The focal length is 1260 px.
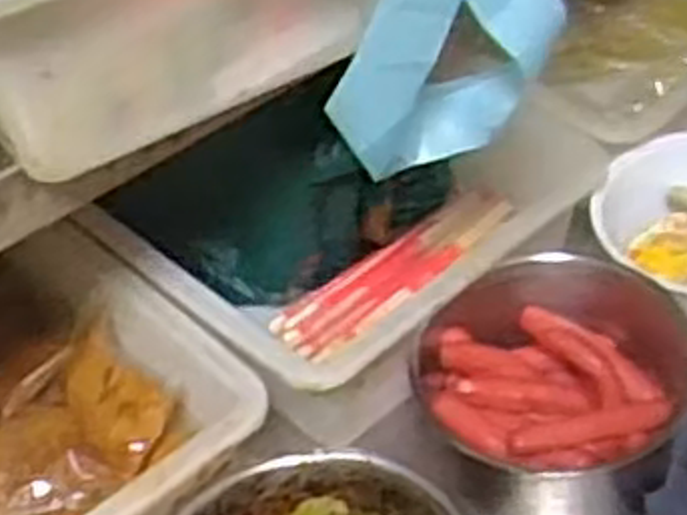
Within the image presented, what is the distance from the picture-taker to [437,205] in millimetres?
909

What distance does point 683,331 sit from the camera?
2.465 feet

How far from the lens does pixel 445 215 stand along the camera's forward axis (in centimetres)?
89.5

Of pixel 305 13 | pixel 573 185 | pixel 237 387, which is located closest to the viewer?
pixel 305 13

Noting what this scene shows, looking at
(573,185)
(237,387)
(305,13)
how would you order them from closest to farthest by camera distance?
(305,13), (237,387), (573,185)

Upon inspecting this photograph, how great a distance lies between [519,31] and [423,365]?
25.4 centimetres

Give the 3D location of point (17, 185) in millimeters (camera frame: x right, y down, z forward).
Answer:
(-142, -31, 585)

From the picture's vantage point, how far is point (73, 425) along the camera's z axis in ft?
2.616

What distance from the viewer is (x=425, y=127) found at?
672 millimetres

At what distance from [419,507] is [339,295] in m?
0.178

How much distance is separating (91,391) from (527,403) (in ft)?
0.866

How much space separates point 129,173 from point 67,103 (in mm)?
76

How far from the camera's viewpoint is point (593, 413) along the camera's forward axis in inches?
30.22

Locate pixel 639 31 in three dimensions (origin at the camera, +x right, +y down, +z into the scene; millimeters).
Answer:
(255, -196, 1070)

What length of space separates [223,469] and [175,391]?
0.060 m

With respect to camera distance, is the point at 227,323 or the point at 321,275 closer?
the point at 227,323

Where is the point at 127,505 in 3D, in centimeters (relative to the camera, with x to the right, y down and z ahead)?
(-11.4, 13.3, 69.2)

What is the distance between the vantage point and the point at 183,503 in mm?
720

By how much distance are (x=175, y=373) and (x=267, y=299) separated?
11.4 centimetres

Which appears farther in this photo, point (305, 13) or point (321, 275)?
point (321, 275)

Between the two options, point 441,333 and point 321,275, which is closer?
point 441,333

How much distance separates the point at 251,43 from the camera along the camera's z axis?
58.8cm

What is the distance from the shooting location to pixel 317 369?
0.744m
